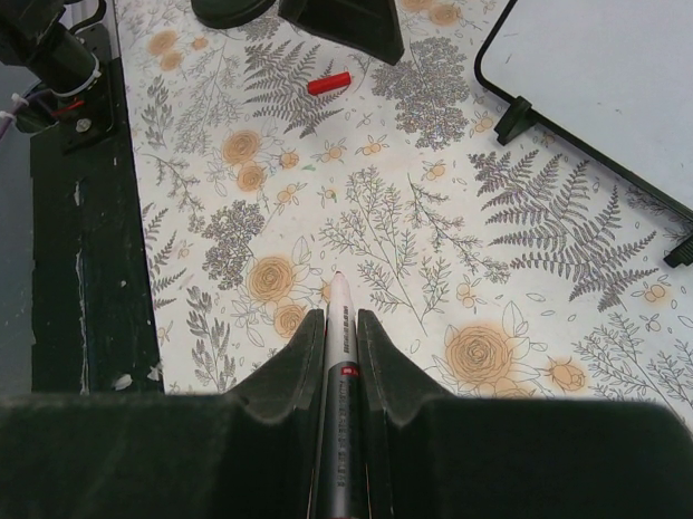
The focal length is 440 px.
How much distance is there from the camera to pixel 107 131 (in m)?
0.477

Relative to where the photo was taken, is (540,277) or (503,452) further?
(540,277)

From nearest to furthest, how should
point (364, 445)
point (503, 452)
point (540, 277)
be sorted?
point (503, 452)
point (364, 445)
point (540, 277)

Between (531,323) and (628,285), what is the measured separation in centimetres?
6.9

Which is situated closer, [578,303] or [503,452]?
[503,452]

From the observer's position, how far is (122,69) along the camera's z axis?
52.4cm

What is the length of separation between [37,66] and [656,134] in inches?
22.64

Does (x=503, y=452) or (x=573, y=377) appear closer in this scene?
(x=503, y=452)

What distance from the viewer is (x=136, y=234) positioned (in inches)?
16.48

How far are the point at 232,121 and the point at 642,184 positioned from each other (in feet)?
1.179

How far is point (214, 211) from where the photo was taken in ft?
1.318

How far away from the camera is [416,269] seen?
1.091 feet

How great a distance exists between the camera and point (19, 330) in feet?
1.326

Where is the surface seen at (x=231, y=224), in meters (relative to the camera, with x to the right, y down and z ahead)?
(-0.102, -0.031, 0.391)

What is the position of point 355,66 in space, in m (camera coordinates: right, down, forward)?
(0.009, -0.190, 0.431)

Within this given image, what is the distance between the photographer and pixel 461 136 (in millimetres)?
369

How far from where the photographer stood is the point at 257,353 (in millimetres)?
337

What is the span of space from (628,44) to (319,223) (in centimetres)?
25.2

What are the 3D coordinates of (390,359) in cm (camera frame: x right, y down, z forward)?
(1.0, 2.3, 10.0)

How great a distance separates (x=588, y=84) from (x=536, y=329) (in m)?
0.177

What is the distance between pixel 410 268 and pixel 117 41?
488mm

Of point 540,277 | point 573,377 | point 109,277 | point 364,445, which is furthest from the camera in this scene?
point 109,277

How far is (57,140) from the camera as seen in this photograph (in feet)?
1.644
